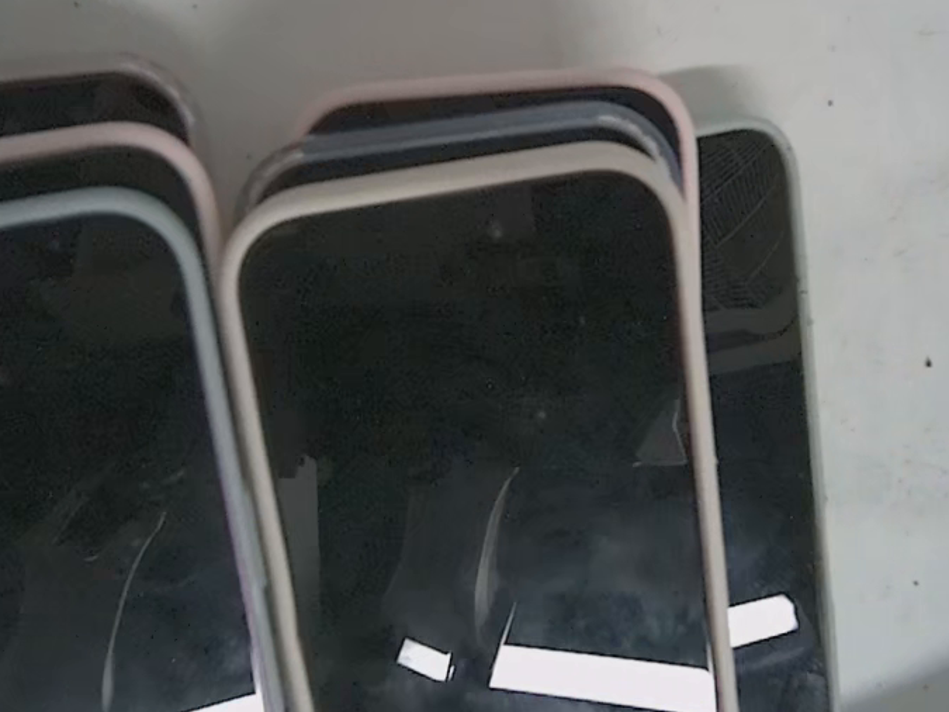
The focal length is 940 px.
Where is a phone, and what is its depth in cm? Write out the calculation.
Position in the image: (463, 311)
Endpoints: (283, 610), (722, 567)
Size in pixels = √((722 - 283)² + (610 - 567)²) = 441 px
Real size ≈ 7.4 cm
Distance = focal length × real size / size in pixels = 940 × 7.4 / 441 = 15.8 cm
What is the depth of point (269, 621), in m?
0.150
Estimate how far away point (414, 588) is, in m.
0.153
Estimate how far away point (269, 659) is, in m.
0.150
